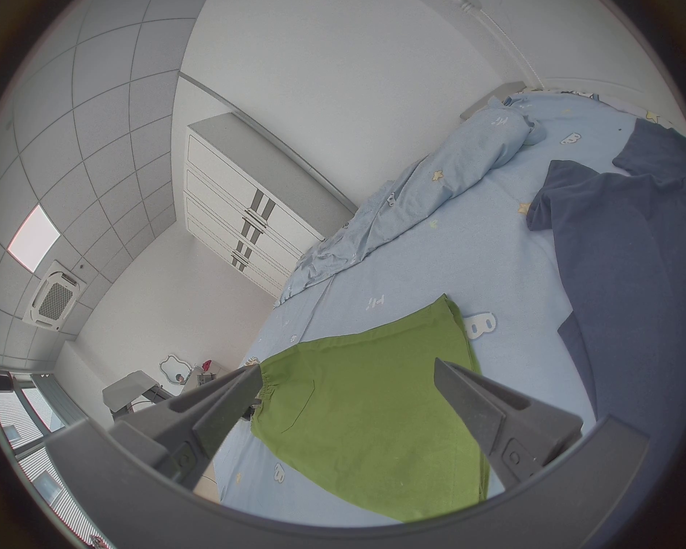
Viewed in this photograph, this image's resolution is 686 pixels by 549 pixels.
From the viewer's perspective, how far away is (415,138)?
3.647 feet

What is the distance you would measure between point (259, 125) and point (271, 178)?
62.7 cm

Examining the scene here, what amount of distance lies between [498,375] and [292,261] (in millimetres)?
1825

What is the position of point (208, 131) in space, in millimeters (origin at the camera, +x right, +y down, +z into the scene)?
(-1097, -1165, 1092)

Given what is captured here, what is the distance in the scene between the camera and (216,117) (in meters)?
1.171

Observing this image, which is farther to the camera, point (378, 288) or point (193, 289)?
point (193, 289)

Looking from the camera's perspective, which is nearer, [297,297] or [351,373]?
[351,373]

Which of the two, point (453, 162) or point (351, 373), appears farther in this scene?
point (453, 162)

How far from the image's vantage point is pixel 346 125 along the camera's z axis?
3.924 feet

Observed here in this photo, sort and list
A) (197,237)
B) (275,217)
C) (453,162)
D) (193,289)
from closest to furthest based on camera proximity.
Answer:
(453,162)
(275,217)
(197,237)
(193,289)

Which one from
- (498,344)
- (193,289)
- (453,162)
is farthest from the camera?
(193,289)

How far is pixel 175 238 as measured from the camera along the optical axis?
2.904m

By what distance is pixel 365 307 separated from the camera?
0.431 meters

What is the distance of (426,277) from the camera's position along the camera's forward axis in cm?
32.9

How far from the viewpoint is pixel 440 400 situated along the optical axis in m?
0.159

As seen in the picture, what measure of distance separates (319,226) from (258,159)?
2.498ft

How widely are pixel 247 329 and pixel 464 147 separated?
3.705 meters

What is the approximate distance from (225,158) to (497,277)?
1.698 meters

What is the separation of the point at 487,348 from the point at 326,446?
0.775 ft

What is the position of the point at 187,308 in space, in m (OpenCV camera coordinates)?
(-2.765, 0.602, 2.710)

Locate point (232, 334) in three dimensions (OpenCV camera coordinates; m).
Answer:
(-1.978, 1.069, 2.989)

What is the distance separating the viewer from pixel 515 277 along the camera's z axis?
0.184 metres

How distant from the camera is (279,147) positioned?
1.462 m
